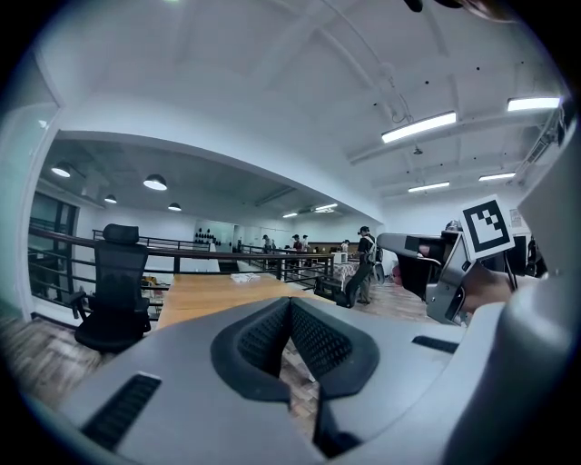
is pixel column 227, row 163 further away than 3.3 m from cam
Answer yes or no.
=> No.
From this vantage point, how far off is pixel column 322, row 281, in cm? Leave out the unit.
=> 234.7
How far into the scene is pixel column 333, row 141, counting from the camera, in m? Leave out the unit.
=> 3.401
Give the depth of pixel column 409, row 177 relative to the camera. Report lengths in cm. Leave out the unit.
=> 407.8
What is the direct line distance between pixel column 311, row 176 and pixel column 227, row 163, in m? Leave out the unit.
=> 1.654
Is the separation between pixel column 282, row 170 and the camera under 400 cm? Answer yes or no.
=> Yes.
